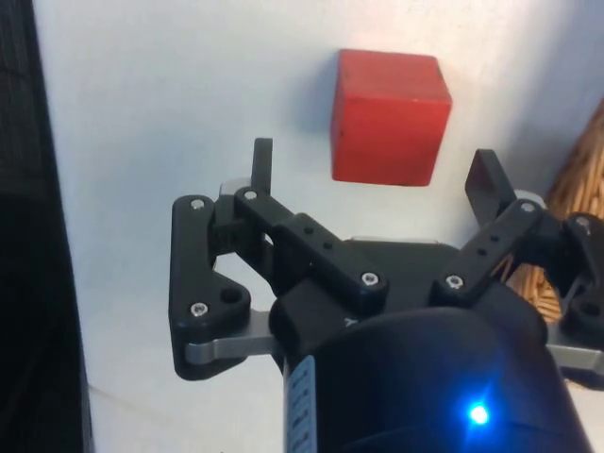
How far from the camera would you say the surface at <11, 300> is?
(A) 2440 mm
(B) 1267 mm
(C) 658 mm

(B)

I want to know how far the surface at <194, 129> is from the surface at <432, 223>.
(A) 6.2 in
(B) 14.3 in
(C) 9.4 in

(A)

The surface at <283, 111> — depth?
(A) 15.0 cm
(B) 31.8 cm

(B)

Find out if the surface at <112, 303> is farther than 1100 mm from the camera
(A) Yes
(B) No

(B)

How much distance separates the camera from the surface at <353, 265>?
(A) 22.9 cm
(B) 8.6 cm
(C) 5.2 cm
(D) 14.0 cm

(D)

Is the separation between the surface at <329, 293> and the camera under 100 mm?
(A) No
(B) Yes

(A)

